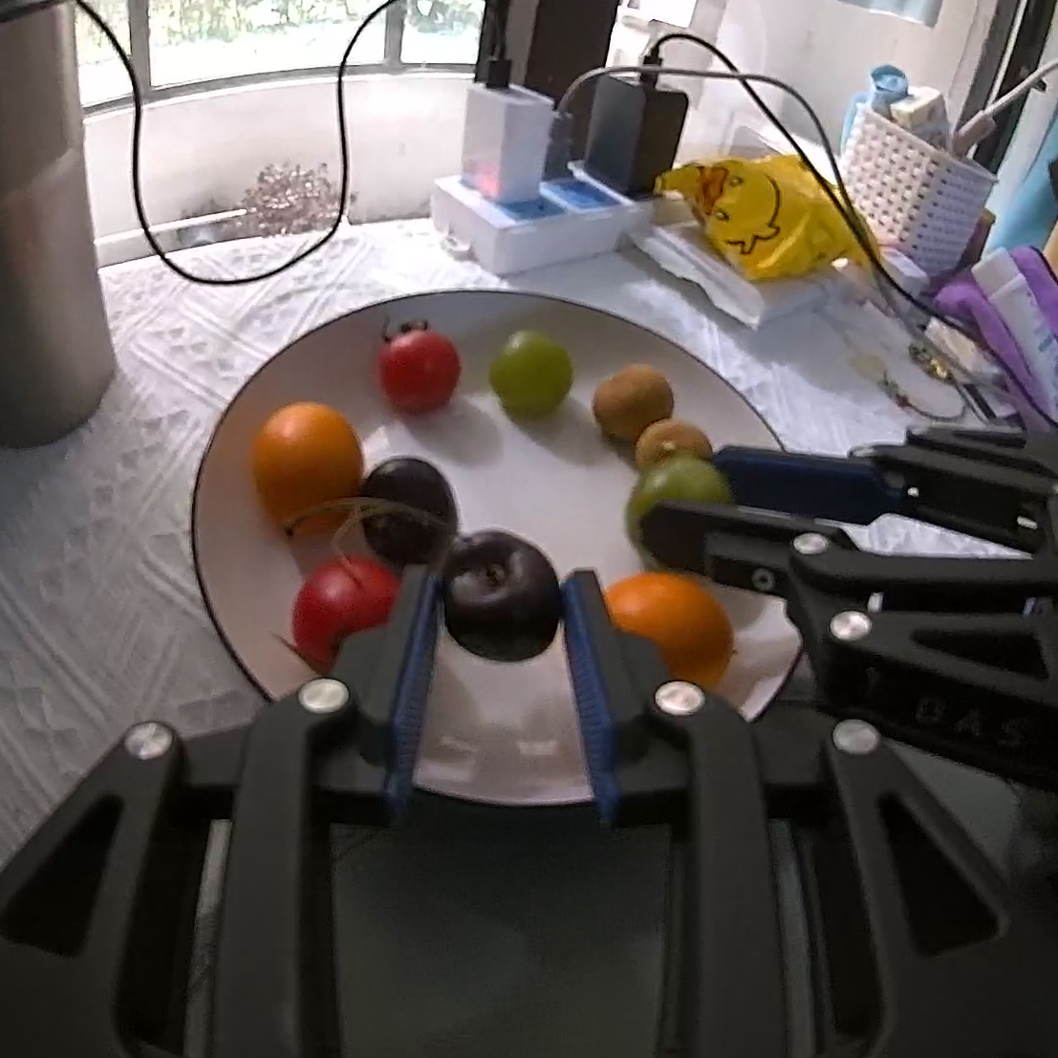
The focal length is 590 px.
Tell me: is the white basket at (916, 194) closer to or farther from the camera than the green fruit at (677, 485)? farther
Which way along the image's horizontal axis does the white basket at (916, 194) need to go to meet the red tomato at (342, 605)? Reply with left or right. left
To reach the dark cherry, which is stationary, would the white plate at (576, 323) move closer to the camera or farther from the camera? closer
